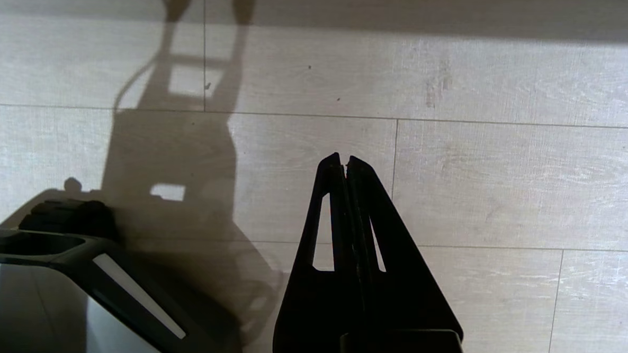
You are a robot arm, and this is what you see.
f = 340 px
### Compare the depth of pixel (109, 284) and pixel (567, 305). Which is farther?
pixel (567, 305)

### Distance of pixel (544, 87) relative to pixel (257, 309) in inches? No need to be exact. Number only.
22

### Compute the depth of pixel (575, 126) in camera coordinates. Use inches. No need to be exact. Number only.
20

